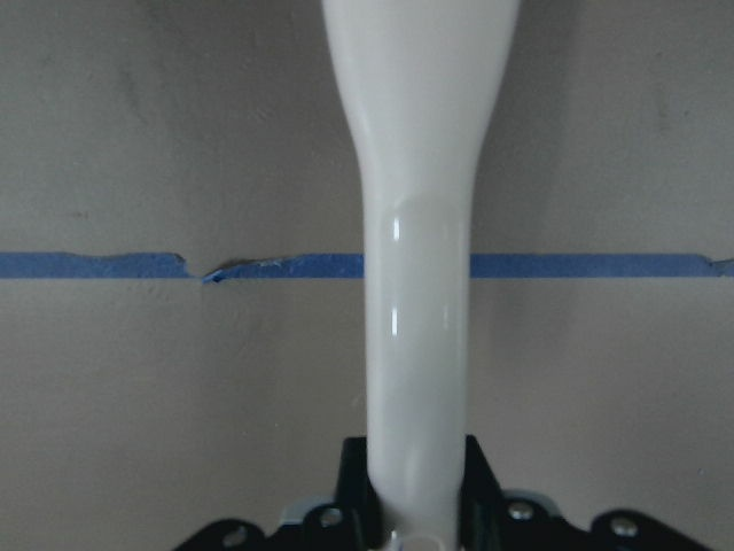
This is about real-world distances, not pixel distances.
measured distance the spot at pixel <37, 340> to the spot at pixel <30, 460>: 6.6 cm.
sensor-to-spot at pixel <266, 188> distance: 17.2 cm.
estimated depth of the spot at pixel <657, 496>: 26.7 cm.
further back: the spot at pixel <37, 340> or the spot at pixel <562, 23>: The spot at pixel <37, 340>.
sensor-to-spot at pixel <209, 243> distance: 18.0 cm.
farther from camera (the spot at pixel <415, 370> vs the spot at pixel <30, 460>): The spot at pixel <30, 460>.
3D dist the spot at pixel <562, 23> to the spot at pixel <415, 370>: 10.9 cm.
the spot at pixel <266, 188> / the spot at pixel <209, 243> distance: 2.8 cm.
